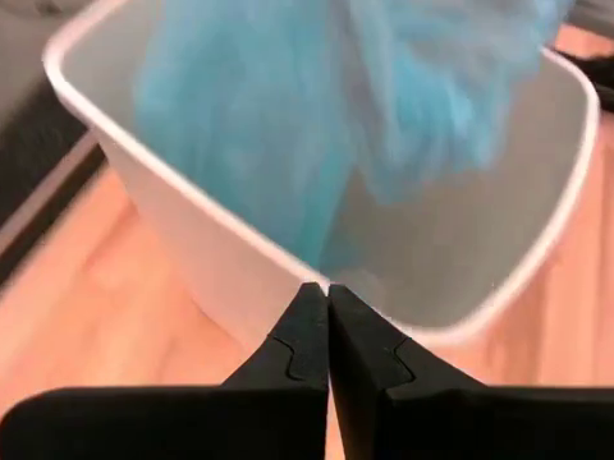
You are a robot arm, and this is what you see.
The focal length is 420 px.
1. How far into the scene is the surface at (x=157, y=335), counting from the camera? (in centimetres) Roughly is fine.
Maybe 40 cm.
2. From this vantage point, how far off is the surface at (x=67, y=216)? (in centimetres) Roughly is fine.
Somewhere near 45 cm.
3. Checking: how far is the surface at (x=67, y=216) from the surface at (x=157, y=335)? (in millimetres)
They're about 178 mm apart.
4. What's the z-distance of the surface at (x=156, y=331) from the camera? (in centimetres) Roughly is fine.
Approximately 40 cm.
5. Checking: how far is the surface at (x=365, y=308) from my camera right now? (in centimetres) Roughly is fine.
It's about 9 cm away.
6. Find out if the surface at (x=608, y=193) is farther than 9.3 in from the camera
Yes
